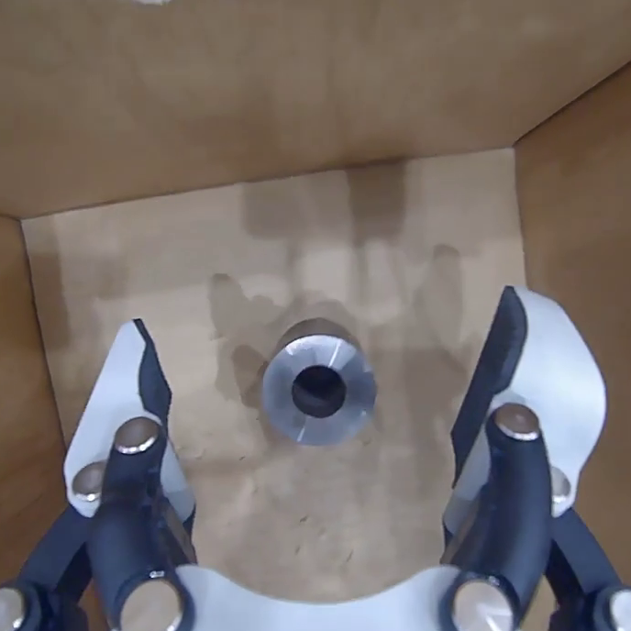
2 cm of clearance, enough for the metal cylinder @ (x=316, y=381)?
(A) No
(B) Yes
(A)
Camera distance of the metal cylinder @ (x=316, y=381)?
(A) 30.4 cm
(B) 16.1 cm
(B)
